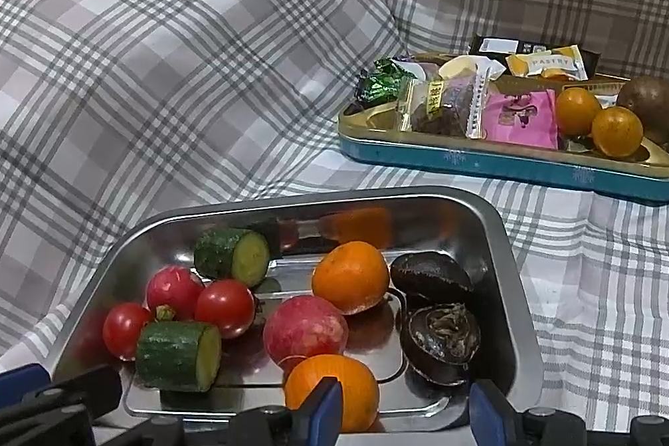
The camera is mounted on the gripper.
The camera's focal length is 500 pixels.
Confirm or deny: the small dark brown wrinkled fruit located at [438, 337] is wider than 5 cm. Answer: No
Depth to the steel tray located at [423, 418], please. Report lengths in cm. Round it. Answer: 23 cm
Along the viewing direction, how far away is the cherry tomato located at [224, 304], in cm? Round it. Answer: 25 cm
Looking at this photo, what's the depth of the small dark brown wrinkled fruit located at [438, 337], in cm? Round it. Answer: 23 cm
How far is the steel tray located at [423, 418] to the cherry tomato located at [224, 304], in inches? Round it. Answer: 5 in
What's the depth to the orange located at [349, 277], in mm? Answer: 255 mm
